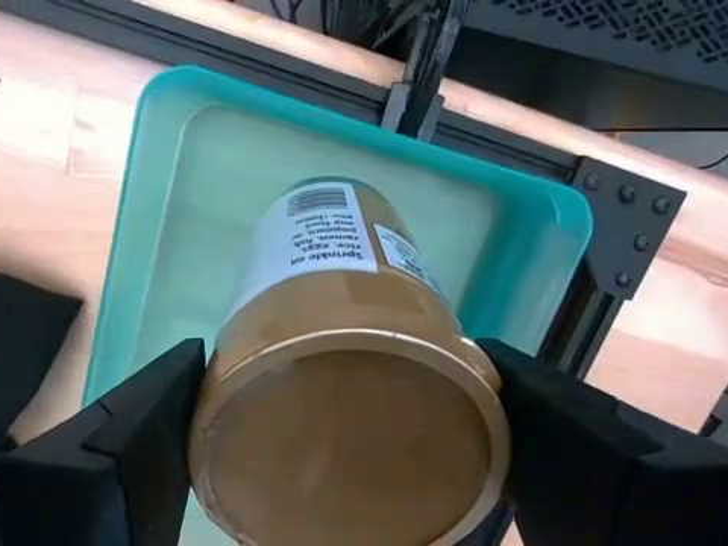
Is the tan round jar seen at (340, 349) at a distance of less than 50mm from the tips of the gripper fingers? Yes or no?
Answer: Yes.
